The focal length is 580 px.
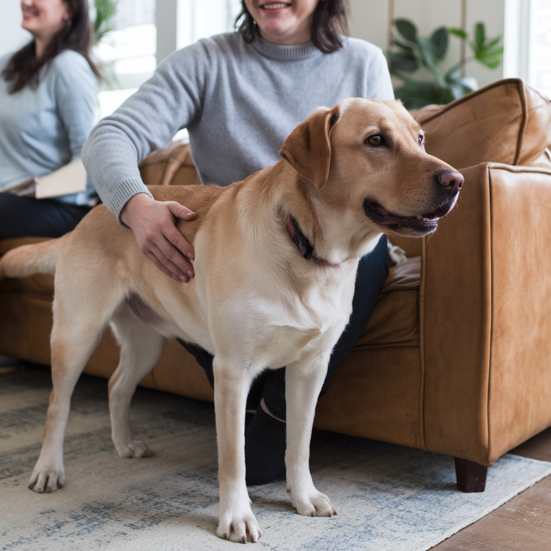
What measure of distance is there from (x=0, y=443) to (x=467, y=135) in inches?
68.6

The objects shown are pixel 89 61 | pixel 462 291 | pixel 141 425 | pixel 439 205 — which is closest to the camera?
pixel 439 205

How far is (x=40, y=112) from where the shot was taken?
112 inches

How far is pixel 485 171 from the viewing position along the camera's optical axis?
1.34 m

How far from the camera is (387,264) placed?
62.2 inches

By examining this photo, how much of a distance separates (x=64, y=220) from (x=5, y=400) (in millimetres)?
868

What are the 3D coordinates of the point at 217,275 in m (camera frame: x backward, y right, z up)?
(-1.24, -0.12, 0.00)

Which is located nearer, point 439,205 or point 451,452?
point 439,205

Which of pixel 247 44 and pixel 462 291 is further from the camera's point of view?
pixel 247 44

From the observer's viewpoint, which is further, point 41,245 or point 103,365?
point 103,365

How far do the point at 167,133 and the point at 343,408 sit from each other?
93 centimetres

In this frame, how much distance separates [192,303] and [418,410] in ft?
2.09

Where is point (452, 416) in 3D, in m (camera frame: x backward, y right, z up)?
(-1.41, 0.43, -0.34)

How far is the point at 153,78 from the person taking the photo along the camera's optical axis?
5.44 feet

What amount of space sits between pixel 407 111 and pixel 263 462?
3.08 ft

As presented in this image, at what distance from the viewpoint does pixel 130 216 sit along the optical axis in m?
1.40

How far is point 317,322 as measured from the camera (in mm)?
1221

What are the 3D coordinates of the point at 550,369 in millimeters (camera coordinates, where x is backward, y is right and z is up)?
(-1594, 761, -261)

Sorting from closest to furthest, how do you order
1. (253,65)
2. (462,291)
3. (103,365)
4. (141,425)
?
1. (462,291)
2. (253,65)
3. (141,425)
4. (103,365)

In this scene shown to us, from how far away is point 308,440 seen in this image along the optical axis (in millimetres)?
1397

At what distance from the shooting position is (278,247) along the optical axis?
1.21 metres

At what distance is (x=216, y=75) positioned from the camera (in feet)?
5.46

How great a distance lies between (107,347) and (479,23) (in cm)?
328
